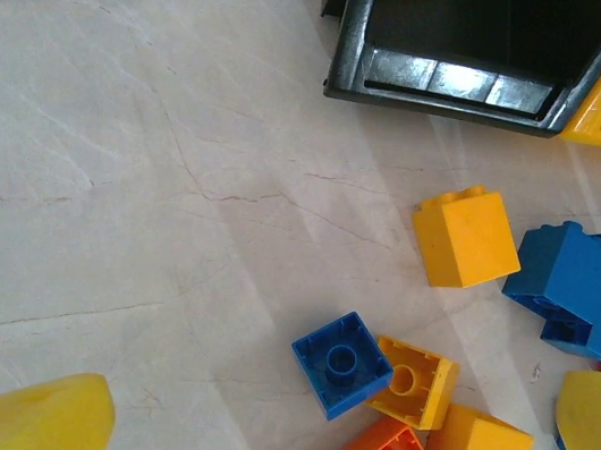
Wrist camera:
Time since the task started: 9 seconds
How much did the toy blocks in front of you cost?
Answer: I can't tell what the blocks cost from this photo.
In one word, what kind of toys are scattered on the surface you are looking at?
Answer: Blocks
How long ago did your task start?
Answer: The task started 9 seconds ago.
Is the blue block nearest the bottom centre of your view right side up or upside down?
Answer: upside down
Set the gripper width for the yellow lego near [467, 235]: how wide is it? Reply in plain English.
Answer: In reality, the yellow lego near [467, 235] is 4.3 cm wide.
